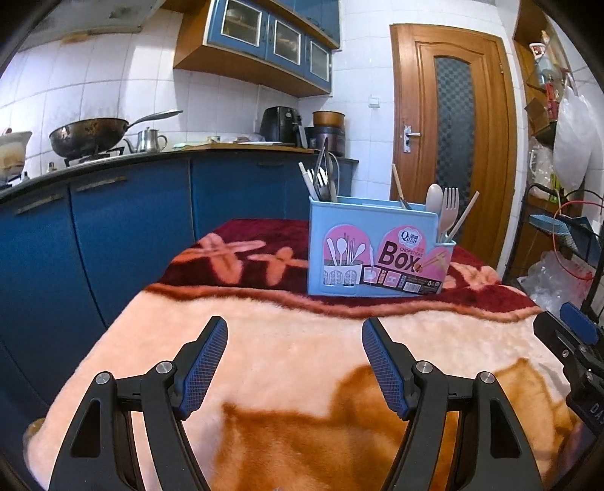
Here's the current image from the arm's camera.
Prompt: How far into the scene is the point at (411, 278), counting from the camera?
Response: Roughly 10.2 inches from the viewpoint.

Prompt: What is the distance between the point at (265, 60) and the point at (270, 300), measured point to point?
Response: 49.2 inches

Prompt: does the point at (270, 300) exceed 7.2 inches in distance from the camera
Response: Yes.

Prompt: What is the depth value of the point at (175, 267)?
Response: 12.1 inches from the camera.

